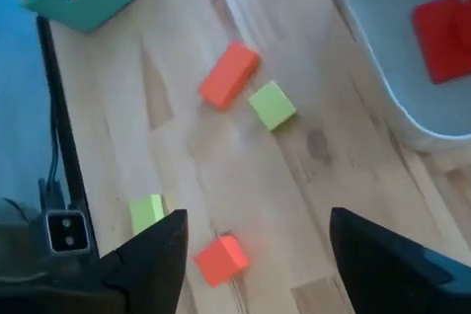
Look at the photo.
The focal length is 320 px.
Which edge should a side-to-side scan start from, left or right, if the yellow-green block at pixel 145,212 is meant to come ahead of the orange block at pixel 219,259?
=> Left
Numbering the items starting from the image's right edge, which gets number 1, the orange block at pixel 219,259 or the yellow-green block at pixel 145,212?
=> The orange block
